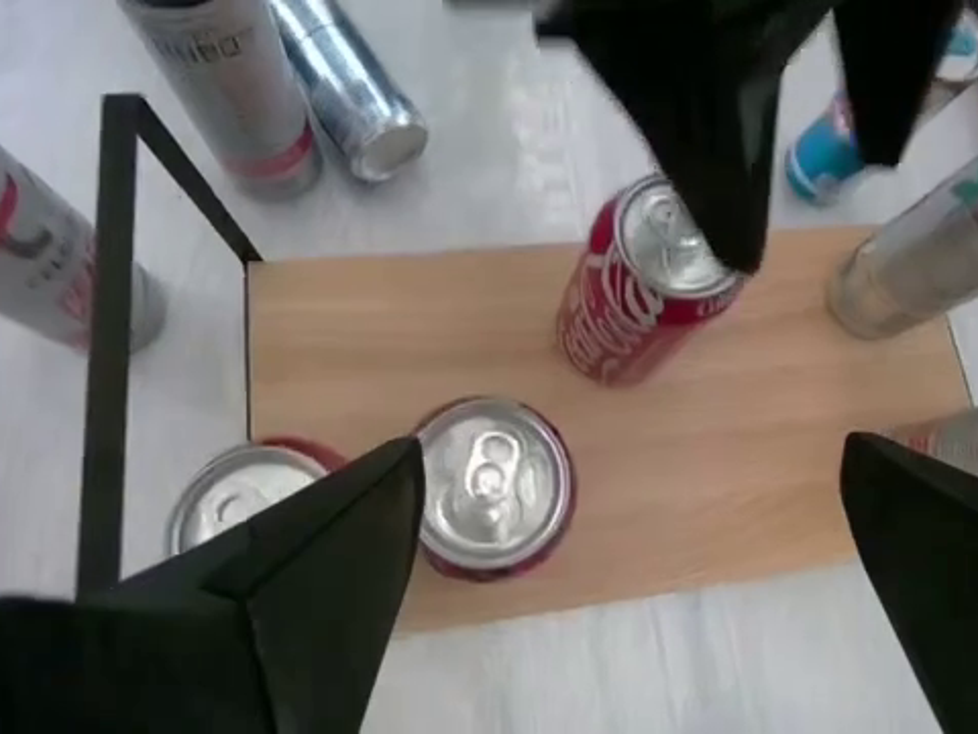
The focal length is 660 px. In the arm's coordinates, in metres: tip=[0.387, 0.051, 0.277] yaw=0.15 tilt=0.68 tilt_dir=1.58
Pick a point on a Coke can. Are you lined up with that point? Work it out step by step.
Coke can: pixel (650, 286)
Spot straight below the gripper: (562, 530)
Error right in the picture ≈ 0.033 m
Error up in the picture ≈ 0.089 m
Picture right, in the arm's axes = (cos(yaw), sin(yaw)) = (cos(0.15), sin(0.15)) = (0.989, 0.149)
Picture up, in the arm's axes = (-sin(yaw), cos(yaw)) = (-0.149, 0.989)
Move = error right * picture right + error up * picture up = 0.033 * (0.989, 0.149) + 0.089 * (-0.149, 0.989) = (0.019, 0.093) m
New position = tip + move = (0.387, 0.051) + (0.019, 0.093) = (0.406, 0.144) m
Distance to move = sqrt(0.019^2 + 0.093^2) = 0.095 m
Lined up (within 0.02 m)? 0.095 >= 0.02, so no
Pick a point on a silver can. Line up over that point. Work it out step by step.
Silver can: pixel (9, 245)
Spot straight below the gripper: (562, 530)
Error right in the picture ≈ -0.210 m
Error up in the picture ≈ 0.105 m
Picture right, in the arm's axes = (cos(yaw), sin(yaw)) = (cos(0.15), sin(0.15)) = (0.989, 0.149)
Picture up, in the arm's axes = (-sin(yaw), cos(yaw)) = (-0.149, 0.989)
Move = error right * picture right + error up * picture up = -0.210 * (0.989, 0.149) + 0.105 * (-0.149, 0.989) = (-0.223, 0.073) m
New position = tip + move = (0.387, 0.051) + (-0.223, 0.073) = (0.164, 0.124) m
Distance to move = sqrt((-0.223)^2 + 0.073^2) = 0.235 m
Lined up before the move (within 0.02 m)? 0.235 >= 0.02, so no
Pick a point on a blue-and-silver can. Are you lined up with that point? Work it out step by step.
Blue-and-silver can: pixel (824, 162)
Spot straight below the gripper: (562, 530)
Error right in the picture ≈ 0.180 m
Error up in the picture ≈ 0.240 m
Picture right, in the arm's axes = (cos(yaw), sin(yaw)) = (cos(0.15), sin(0.15)) = (0.989, 0.149)
Picture up, in the arm's axes = (-sin(yaw), cos(yaw)) = (-0.149, 0.989)
Move = error right * picture right + error up * picture up = 0.180 * (0.989, 0.149) + 0.240 * (-0.149, 0.989) = (0.142, 0.264) m
New position = tip + move = (0.387, 0.051) + (0.142, 0.264) = (0.529, 0.315) m
Distance to move = sqrt(0.142^2 + 0.264^2) = 0.300 m
Lined up (within 0.02 m)? 0.300 >= 0.02, so no
